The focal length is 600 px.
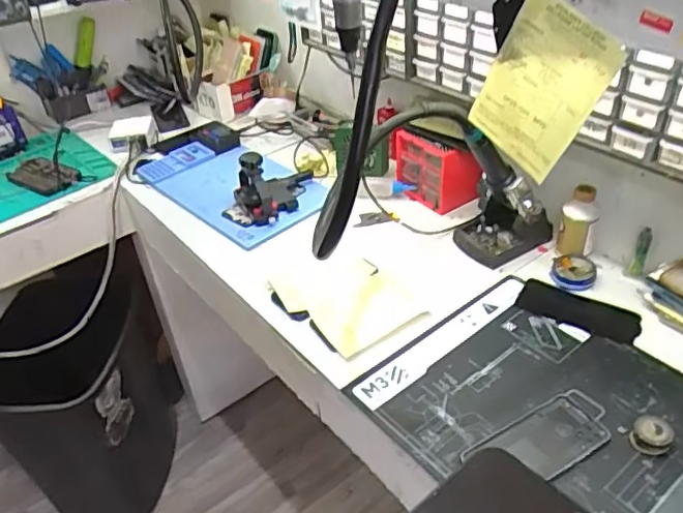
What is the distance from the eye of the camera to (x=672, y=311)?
788mm

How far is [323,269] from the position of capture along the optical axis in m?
1.012

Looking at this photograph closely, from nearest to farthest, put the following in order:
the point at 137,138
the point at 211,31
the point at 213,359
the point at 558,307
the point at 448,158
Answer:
the point at 558,307, the point at 448,158, the point at 137,138, the point at 211,31, the point at 213,359

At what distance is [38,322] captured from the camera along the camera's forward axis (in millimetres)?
1248

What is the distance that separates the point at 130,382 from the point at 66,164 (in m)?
0.485

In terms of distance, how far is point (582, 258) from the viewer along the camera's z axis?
0.896 metres

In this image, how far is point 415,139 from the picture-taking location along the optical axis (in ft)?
3.217

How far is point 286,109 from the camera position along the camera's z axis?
131.8cm

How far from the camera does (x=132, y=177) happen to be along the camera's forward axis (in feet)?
3.919

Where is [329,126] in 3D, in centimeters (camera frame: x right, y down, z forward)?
(-2.5, -26.8, 124.1)

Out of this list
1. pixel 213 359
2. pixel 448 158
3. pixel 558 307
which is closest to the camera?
pixel 558 307

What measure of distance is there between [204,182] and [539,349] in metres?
0.698

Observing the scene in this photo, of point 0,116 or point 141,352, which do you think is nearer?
point 0,116

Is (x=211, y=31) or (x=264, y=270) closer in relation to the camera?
(x=264, y=270)

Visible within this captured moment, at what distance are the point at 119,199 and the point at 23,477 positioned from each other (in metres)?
0.886

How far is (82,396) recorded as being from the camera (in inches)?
46.21

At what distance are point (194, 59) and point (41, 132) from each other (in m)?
0.377

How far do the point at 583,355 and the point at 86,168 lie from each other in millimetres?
1008

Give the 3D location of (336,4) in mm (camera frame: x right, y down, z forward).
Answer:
(-5, -293, 701)

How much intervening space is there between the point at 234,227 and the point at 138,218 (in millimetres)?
243

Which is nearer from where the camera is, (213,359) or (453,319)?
(453,319)

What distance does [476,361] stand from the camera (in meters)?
0.790

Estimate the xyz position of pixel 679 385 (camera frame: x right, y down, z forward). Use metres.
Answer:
(0.406, 0.155, 0.724)
